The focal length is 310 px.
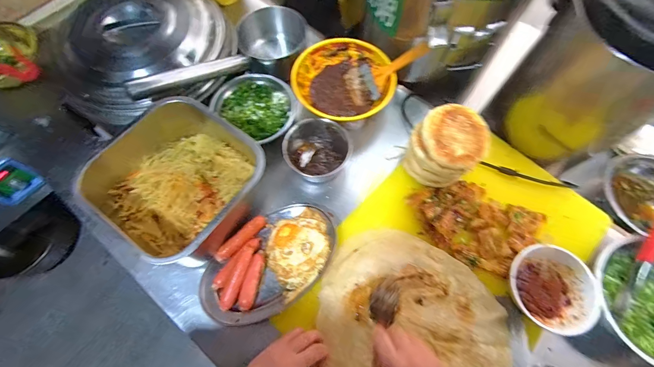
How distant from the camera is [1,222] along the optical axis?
38.61 inches

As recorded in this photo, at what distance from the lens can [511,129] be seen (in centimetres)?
63.7

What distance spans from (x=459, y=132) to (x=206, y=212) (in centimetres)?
43.9

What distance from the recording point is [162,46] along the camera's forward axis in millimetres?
618

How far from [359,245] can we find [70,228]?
1265 millimetres

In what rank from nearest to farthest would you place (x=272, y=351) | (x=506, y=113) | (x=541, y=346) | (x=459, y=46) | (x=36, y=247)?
1. (x=272, y=351)
2. (x=541, y=346)
3. (x=459, y=46)
4. (x=506, y=113)
5. (x=36, y=247)

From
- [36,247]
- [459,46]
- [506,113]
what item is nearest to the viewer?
[459,46]

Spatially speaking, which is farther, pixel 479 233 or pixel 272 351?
pixel 479 233

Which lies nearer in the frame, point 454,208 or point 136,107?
point 454,208

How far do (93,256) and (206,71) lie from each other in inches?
44.26

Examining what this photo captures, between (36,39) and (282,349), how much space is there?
0.815 metres

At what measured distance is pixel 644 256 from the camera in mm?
495

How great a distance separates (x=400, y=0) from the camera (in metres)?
0.573

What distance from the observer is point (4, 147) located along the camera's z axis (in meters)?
0.853

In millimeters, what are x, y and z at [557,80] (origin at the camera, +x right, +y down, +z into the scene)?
(398, -179, 542)

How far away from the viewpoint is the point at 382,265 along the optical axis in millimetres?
523

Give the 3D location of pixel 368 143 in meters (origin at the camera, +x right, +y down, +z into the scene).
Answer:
(0.092, -0.089, 0.701)

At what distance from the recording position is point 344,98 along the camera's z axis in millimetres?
640

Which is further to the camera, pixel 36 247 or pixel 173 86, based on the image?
pixel 36 247

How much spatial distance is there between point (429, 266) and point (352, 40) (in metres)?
0.476

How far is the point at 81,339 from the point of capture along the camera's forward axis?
1.140 meters

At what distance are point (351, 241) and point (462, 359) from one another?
24.5 cm

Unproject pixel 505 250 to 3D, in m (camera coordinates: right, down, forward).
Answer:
(0.306, 0.114, 0.538)
